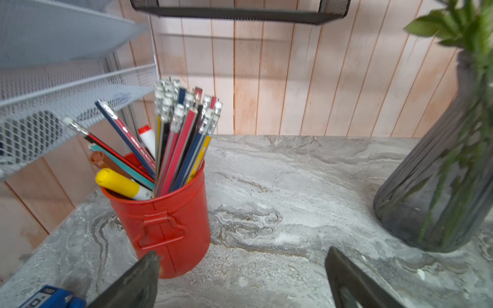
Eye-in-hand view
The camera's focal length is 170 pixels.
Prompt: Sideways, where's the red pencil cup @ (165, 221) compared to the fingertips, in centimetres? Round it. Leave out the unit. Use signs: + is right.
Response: -7

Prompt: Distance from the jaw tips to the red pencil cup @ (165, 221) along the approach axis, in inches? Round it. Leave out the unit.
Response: 2

